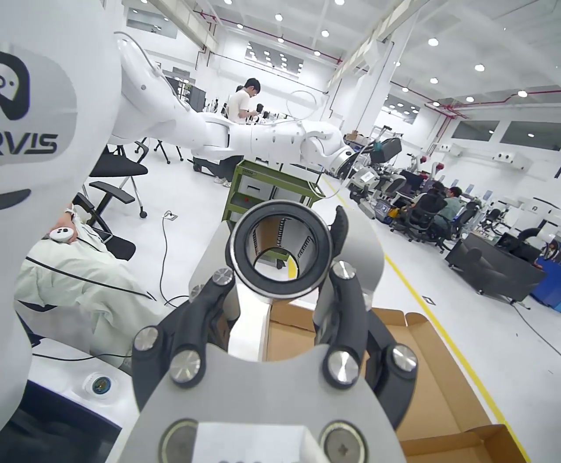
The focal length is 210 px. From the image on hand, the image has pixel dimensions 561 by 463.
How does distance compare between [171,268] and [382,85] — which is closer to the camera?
[171,268]

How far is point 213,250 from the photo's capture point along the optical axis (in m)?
0.102

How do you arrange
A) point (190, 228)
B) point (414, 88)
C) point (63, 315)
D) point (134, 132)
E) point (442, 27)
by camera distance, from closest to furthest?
1. point (134, 132)
2. point (63, 315)
3. point (190, 228)
4. point (442, 27)
5. point (414, 88)

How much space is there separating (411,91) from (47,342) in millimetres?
7957

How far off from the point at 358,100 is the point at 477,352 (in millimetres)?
4319

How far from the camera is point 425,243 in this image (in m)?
4.384

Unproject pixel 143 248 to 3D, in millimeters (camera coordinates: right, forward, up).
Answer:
(-981, 1592, -192)

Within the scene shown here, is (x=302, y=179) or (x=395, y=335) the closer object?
(x=395, y=335)

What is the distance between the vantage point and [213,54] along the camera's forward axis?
18.784ft

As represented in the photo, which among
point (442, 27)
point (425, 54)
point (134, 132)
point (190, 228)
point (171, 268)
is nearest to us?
point (134, 132)

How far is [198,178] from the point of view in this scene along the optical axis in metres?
3.269

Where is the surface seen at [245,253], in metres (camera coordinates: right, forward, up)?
(-0.013, 0.100, -0.014)

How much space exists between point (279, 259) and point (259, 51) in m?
6.499

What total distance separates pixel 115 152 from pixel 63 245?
68.27 inches

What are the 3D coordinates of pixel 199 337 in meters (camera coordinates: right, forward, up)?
(-0.023, 0.065, -0.036)

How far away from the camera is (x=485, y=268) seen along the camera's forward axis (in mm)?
2889

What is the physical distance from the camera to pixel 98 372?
0.561 m

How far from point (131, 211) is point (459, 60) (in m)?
6.335

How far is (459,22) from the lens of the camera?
2.855 meters

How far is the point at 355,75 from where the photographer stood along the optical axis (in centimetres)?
542.4

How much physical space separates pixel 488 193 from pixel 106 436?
7.344 meters

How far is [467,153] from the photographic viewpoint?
17.988ft

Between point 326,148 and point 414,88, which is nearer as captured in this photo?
point 326,148
